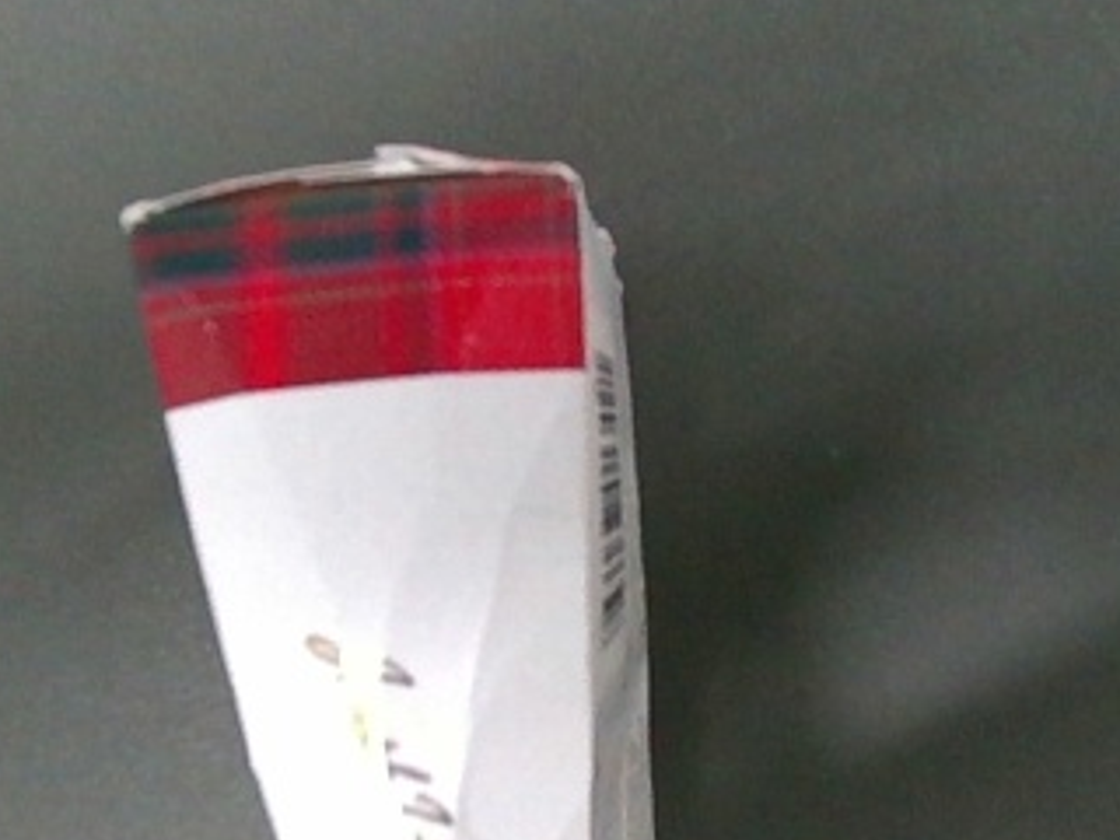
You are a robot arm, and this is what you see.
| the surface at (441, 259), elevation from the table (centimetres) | 11.5 |
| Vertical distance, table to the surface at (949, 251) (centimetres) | 0.0 |
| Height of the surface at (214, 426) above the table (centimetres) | 11.4 |
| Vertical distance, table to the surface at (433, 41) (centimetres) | 0.0 |
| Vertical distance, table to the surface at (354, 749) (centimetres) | 11.4 |
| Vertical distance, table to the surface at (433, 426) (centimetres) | 11.5 |
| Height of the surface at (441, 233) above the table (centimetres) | 11.5 |
